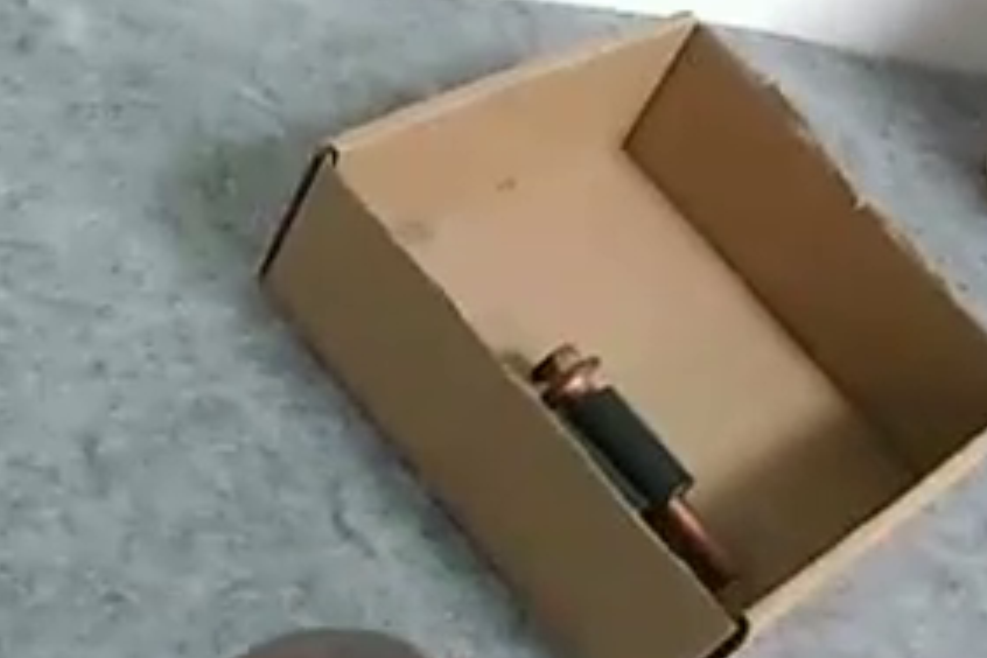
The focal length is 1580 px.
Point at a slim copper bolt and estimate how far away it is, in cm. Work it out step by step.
Position in the image: (624, 446)
Endpoints: (549, 355), (733, 571)
Size in the image = sqrt((733 - 549)**2 + (571 - 355)**2) = 284 px
Real size ~ 7.5 cm
Distance from the camera = focal length * real size / size in the image = 1580 * 7.5 / 284 = 41.7 cm
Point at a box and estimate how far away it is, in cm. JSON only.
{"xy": [624, 201], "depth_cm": 48.4}
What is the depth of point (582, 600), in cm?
37.8
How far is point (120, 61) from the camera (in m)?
0.43
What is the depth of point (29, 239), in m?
0.39
